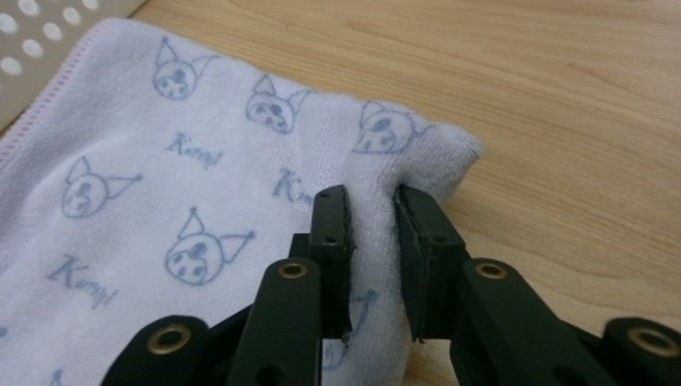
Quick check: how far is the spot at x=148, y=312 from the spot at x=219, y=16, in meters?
Roughly 0.198 meters
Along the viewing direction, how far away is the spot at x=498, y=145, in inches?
Roughly 5.7 inches
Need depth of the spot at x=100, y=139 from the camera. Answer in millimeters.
Roughly 125 millimeters
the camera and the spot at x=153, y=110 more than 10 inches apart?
No
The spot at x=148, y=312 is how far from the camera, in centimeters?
Roughly 8.6 centimeters
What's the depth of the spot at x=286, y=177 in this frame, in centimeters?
Roughly 10.0 centimeters
